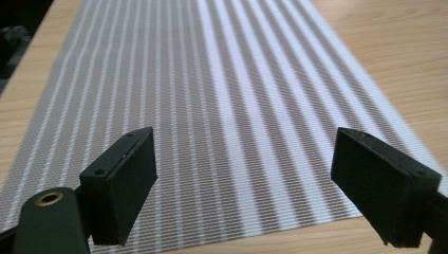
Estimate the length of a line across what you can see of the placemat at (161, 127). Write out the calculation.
Real size ≈ 30.3 cm
Edge pixels: (29, 127), (408, 127)
Apparent size = 408 - 29 = 379 px
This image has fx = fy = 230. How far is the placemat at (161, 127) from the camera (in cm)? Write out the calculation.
Depth = focal length * real size / apparent size = 230 * 30.3 / 379 = 18.4 cm
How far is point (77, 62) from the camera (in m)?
0.22
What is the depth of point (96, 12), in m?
0.28
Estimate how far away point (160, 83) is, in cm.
20.9
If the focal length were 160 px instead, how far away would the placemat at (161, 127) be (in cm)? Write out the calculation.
Depth = focal length * real size / apparent size = 160 * 30.3 / 379 = 12.8 cm
